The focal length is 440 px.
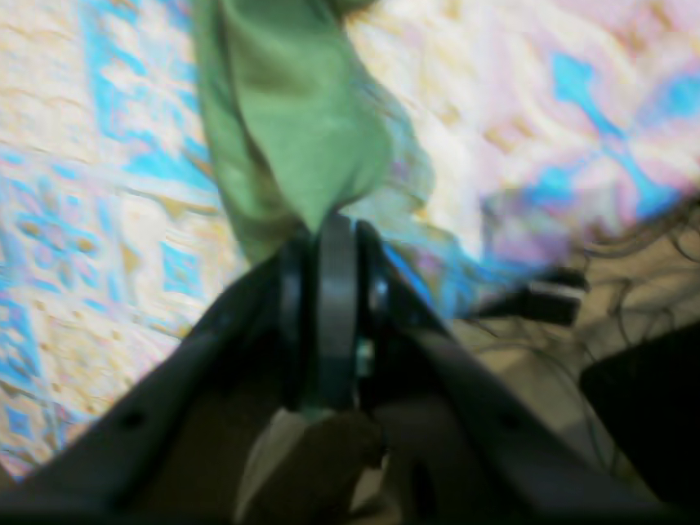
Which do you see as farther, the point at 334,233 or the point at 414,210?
the point at 414,210

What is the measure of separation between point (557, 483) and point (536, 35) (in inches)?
5.40

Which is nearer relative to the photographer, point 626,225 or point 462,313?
point 626,225

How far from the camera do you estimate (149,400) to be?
0.06 meters

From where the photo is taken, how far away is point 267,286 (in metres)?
0.09

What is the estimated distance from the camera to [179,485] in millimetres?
59

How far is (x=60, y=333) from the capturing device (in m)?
0.29

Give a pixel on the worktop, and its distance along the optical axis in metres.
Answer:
[4, 224], 0.271 metres

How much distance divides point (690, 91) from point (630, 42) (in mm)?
22

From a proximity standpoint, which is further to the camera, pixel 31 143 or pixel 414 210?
pixel 31 143

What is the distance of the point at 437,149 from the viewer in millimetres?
165

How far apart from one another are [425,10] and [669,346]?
85.7 cm

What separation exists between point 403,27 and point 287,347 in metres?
0.12

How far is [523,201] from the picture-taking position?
0.16 meters

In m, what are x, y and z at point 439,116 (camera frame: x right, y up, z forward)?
(0.031, 0.052, 0.162)

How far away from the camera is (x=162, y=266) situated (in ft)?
0.76

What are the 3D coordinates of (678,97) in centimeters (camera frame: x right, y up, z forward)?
(9.6, 4.8, 13.5)

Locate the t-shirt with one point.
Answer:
(291, 135)

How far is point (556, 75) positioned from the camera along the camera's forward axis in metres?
0.14
